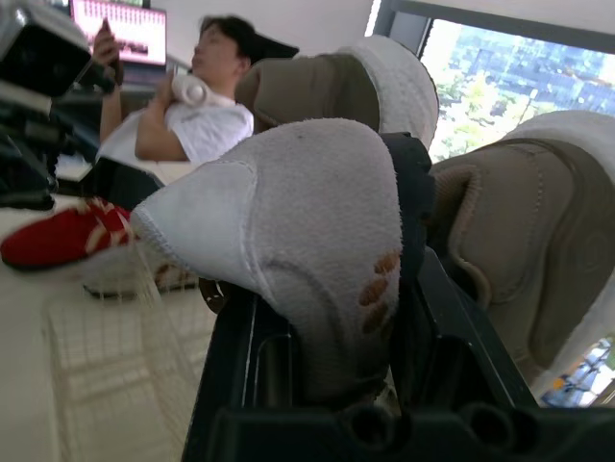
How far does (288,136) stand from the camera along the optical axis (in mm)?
66

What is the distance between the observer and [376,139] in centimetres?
6.6

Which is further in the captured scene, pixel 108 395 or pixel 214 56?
pixel 214 56

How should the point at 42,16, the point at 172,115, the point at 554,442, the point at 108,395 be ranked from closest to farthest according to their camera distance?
the point at 554,442
the point at 42,16
the point at 108,395
the point at 172,115

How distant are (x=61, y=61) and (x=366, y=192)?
0.24 meters

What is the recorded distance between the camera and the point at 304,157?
0.205ft

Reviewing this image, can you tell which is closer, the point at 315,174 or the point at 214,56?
the point at 315,174

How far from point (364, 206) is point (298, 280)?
16mm

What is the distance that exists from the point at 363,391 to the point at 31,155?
22.4 cm

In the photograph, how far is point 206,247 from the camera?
0.06 m

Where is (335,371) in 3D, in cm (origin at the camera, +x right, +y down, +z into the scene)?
(0.5, 2.5, 6.7)

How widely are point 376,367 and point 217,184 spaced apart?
0.04m

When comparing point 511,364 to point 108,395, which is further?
point 108,395

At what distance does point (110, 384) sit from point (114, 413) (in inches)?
1.32

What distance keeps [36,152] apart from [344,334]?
23.8 centimetres

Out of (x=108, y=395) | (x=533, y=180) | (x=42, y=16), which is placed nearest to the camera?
(x=533, y=180)

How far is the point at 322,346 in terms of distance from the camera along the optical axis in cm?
6.3

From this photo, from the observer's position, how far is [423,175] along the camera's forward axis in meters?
0.07

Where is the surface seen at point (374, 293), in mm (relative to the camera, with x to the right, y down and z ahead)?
(11, 10, 62)

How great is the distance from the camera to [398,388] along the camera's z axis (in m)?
0.07

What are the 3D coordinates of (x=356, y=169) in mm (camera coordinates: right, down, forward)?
(8, -10, 62)

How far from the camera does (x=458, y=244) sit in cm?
9.4

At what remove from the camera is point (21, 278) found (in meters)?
0.44
